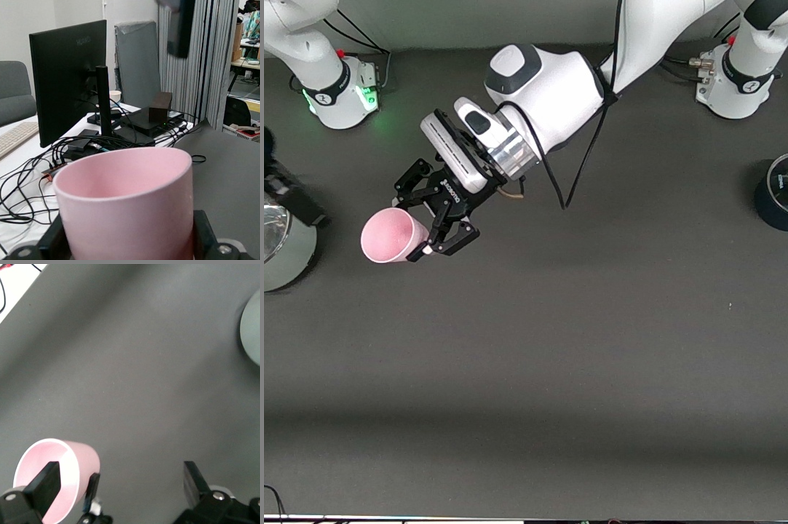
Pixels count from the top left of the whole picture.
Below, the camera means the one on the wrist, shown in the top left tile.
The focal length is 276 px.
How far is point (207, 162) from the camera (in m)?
1.021
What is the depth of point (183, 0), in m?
0.226
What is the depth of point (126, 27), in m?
2.200
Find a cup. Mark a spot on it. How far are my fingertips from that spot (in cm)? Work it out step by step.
Where the fingertips would meet: pixel (133, 234), depth ≈ 16.4 cm
Cup: pixel (128, 227), depth ≈ 11.0 cm
Ahead = object depth − fingertip depth = 11.0 − 16.4 = -5.4 cm
Right of the fingertips ≈ 0.1 cm
Down from the fingertips ≈ -2.3 cm
Distance = √(ahead² + right² + down²) = √((-5.4)² + 0.1² + (-2.3)²) = 5.9 cm
